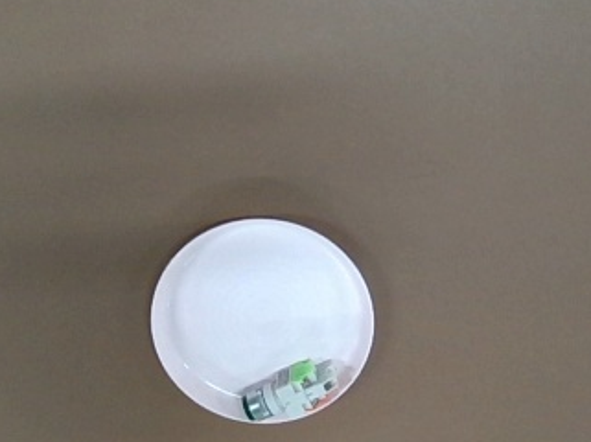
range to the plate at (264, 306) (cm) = 60.0
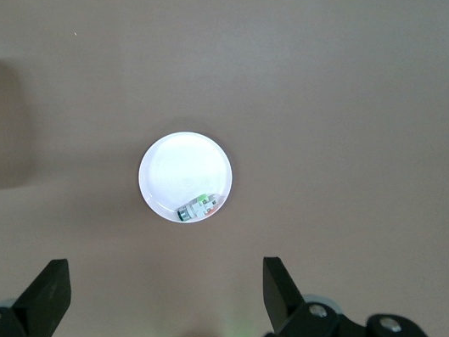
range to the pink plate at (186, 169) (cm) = 66.1
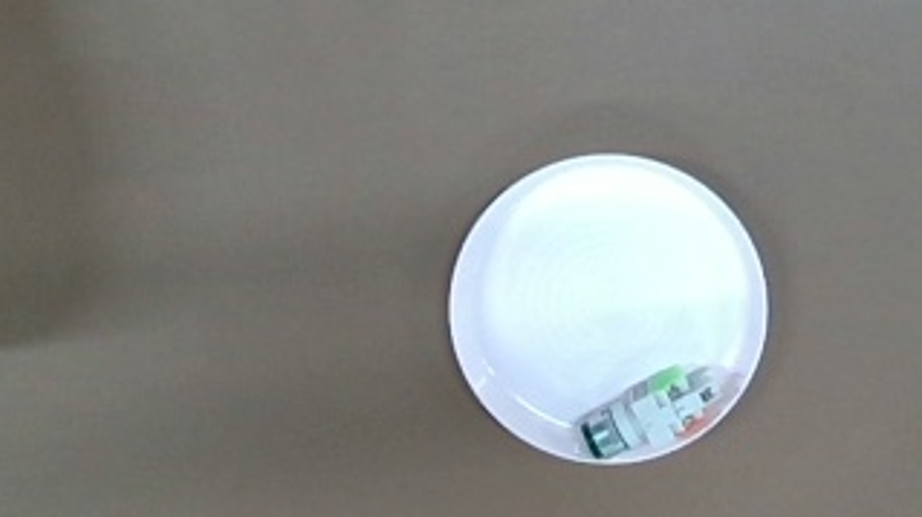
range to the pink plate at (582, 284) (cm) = 66.0
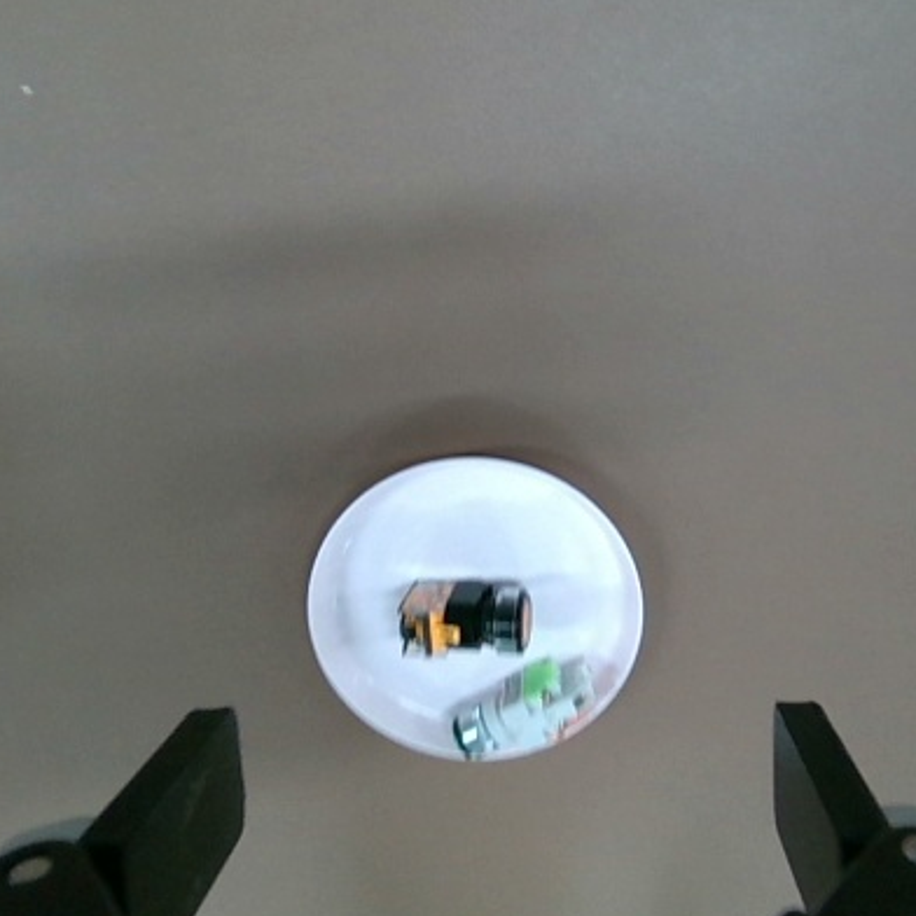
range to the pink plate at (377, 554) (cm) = 50.3
